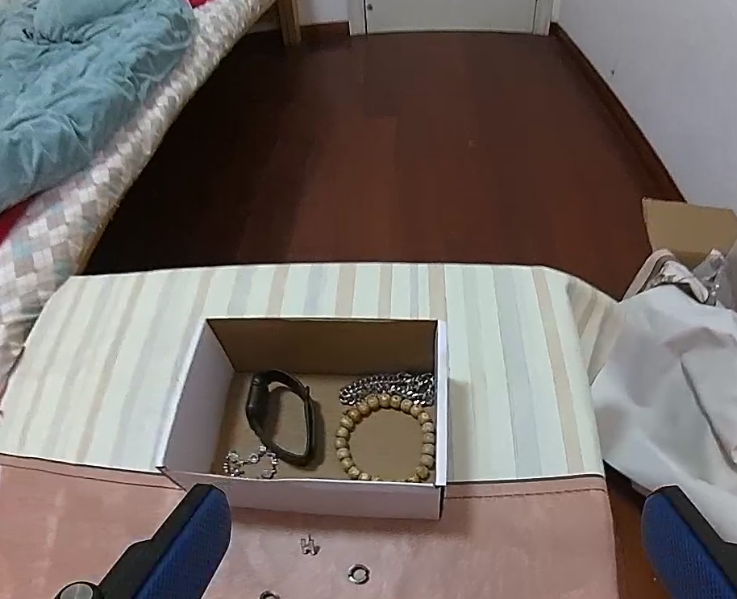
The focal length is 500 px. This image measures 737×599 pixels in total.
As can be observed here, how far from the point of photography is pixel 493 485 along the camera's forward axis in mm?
326

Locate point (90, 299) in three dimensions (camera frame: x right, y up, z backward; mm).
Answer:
(-313, 7, -496)

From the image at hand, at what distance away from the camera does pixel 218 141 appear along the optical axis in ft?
5.109

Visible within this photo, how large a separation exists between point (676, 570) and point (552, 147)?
1496mm

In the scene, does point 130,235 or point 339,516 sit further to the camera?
point 130,235

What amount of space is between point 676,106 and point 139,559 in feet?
4.663

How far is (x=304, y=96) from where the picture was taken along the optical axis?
1718 mm

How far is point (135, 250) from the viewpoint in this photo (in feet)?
4.042

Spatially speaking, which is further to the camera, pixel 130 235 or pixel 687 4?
pixel 130 235

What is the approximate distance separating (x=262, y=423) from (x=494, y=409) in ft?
0.587

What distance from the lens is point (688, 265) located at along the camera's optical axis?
2.571 feet

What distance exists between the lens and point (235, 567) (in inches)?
12.02

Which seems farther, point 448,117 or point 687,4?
point 448,117

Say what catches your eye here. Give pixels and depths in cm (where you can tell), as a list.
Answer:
- black watch (282, 415): 38.0 cm
- open white cardboard box (308, 493): 28.5 cm
- silver chain (389, 386)
- wooden bead bracelet (386, 435)
- tiny earring (308, 545): 31.0 cm

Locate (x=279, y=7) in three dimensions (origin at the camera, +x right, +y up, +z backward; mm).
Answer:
(-443, 1331, -1966)

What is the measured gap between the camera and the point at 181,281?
0.495 metres

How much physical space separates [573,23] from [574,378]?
2026mm

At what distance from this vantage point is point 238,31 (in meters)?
1.246
